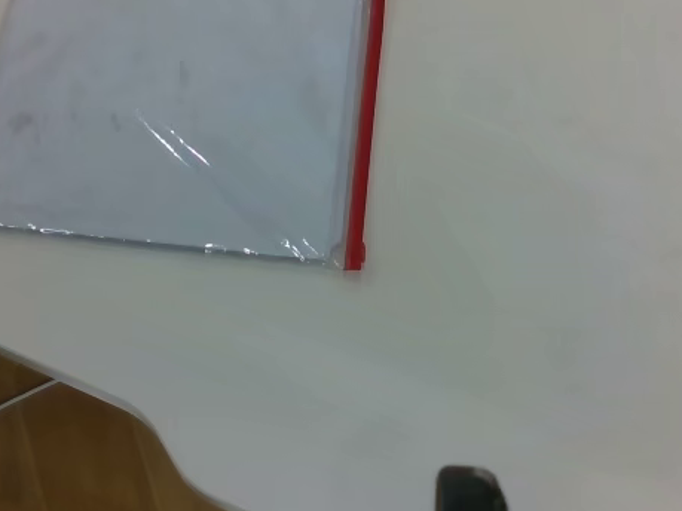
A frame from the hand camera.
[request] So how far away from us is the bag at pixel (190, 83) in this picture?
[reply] 54.9 cm
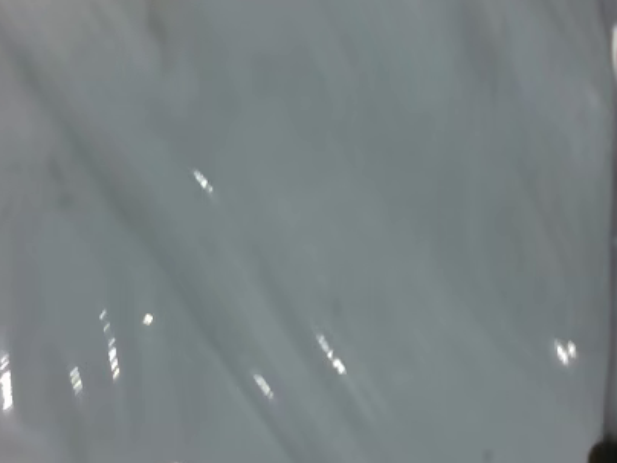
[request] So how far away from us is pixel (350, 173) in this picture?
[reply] 19.8 cm
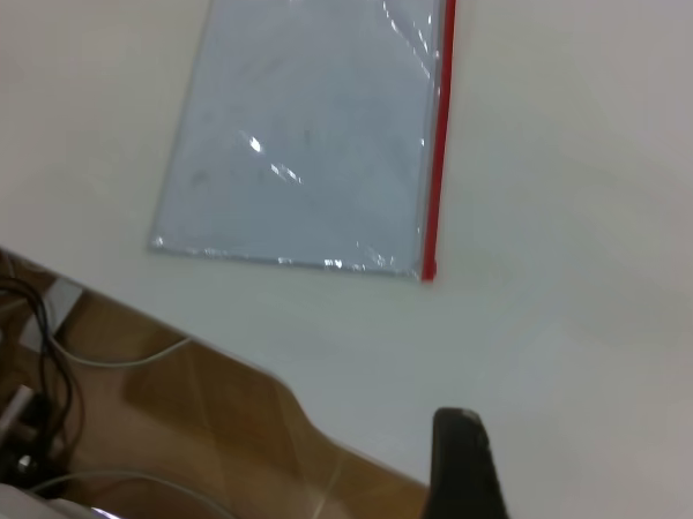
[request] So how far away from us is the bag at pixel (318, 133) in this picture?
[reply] 60.4 cm
